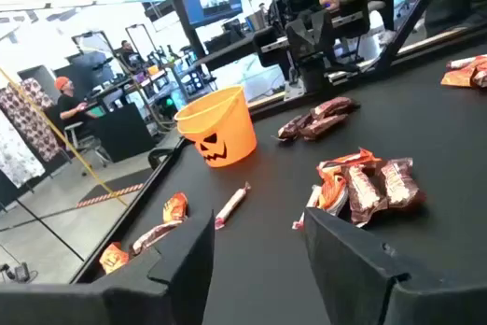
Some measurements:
### Tell me if the orange bucket @ 213,120 would slide into a 30 cm opening without touching the sides.
A: Yes
B: No
A: Yes

### Straight-line distance, the orange-red packet @ 114,257 to the orange bucket @ 213,120?
A: 27 cm
B: 43 cm
A: 27 cm

### Between the orange bucket @ 213,120 and the orange-red packet @ 114,257, which is at greater depth?
A: the orange bucket
B: the orange-red packet
A: the orange bucket

